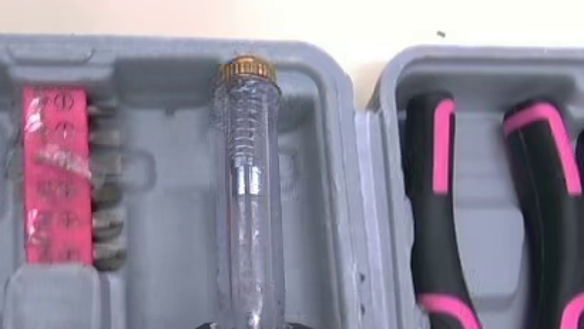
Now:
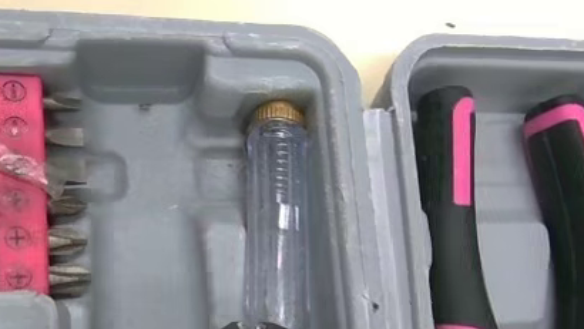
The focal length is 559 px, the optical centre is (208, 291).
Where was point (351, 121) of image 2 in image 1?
[343, 123]
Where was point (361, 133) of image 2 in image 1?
[352, 133]
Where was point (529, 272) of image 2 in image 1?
[504, 252]
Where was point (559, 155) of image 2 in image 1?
[532, 150]
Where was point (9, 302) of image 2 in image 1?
[61, 273]
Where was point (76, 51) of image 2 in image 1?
[113, 68]
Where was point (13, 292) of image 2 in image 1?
[64, 264]
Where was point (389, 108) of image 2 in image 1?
[378, 111]
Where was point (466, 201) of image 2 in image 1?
[444, 191]
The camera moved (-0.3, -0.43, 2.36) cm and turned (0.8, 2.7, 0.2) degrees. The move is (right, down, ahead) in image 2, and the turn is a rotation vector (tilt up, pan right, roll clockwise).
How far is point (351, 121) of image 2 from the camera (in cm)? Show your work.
In image 1: (343, 123)
Lens distortion: small
Corrected for the turn = (343, 123) rotated by (-0.8, -2.7, -0.2) degrees = (314, 133)
Parallax in x = 314 - 351 = -37 px
Pixels from centre = 314 - 208 = 106 px
Depth = (focal length * move right - pixels from centre * move ahead) / parallax = (559 * (-0.3) - 106 * 2.36) / (-37) = (-167.7 - 250.16) / (-37) = -417.86 / (-37) = 11.3 cm
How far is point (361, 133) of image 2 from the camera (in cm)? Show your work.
In image 1: (352, 133)
Lens distortion: small
Corrected for the turn = (352, 133) rotated by (-0.8, -2.7, -0.2) degrees = (323, 143)
Parallax in x = 323 - 361 = -38 px
Pixels from centre = 323 - 208 = 115 px
Depth = (focal length * move right - pixels from centre * move ahead) / parallax = (559 * (-0.3) - 115 * 2.36) / (-38) = (-167.7 - 271.4) / (-38) = -439.1 / (-38) = 11.6 cm
